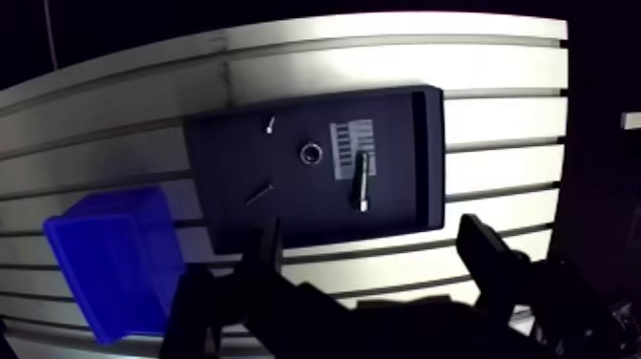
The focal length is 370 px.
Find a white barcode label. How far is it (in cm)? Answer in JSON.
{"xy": [350, 144], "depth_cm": 30.9}
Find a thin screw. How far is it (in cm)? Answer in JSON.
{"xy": [260, 193], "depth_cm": 32.1}
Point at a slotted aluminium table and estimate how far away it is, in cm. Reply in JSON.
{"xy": [495, 124], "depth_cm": 30.8}
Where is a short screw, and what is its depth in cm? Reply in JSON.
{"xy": [271, 122], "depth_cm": 29.8}
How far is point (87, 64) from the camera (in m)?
0.288
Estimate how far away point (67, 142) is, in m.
0.321
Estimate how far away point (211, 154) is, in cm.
31.1
